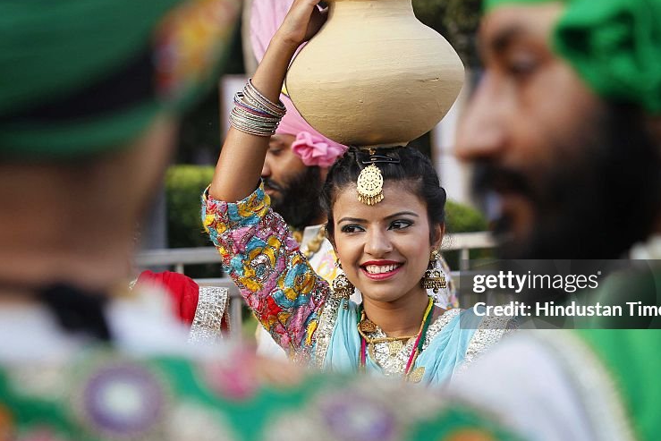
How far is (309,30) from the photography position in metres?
3.31

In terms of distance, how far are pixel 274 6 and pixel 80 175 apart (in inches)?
138

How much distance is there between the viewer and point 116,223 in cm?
114

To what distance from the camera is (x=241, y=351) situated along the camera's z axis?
1.19 m

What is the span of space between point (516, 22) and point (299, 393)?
0.53 m

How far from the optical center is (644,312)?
57.5 inches

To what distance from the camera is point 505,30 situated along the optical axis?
143cm

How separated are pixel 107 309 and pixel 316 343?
9.72 ft

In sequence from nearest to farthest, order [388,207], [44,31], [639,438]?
[44,31] → [639,438] → [388,207]

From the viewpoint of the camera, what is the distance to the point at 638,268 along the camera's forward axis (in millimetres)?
1485

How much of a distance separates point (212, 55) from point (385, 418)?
0.37 metres

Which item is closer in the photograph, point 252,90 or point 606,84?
point 606,84

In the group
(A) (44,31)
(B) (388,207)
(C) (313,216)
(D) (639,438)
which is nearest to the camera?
(A) (44,31)

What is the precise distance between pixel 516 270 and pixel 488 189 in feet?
2.29

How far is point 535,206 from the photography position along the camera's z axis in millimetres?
1427

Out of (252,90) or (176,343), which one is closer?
(176,343)

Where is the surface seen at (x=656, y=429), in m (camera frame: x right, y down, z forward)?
(0.35, 0.22, 1.33)

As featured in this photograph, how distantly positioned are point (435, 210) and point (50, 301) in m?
3.21

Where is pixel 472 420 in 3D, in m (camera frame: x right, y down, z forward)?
(0.13, 0.19, 1.17)

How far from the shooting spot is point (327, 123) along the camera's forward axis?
321cm

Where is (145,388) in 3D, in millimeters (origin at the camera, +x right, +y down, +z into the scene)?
(-162, 147, 1106)

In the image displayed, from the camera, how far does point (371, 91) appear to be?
312cm

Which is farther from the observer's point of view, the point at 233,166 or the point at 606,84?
the point at 233,166
